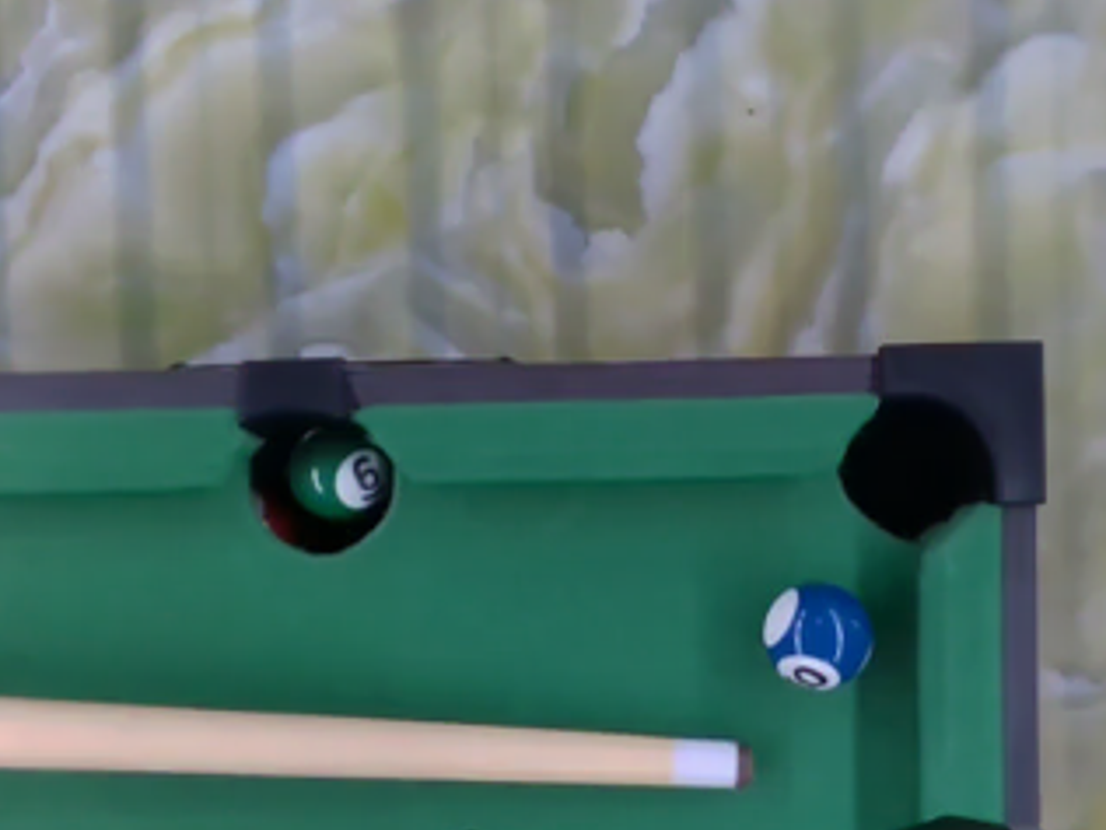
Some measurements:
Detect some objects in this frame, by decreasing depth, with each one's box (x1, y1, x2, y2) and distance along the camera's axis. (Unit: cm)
- green billiard ball: [287, 431, 392, 522], 39.3 cm
- blue striped billiard ball: [763, 585, 875, 690], 36.9 cm

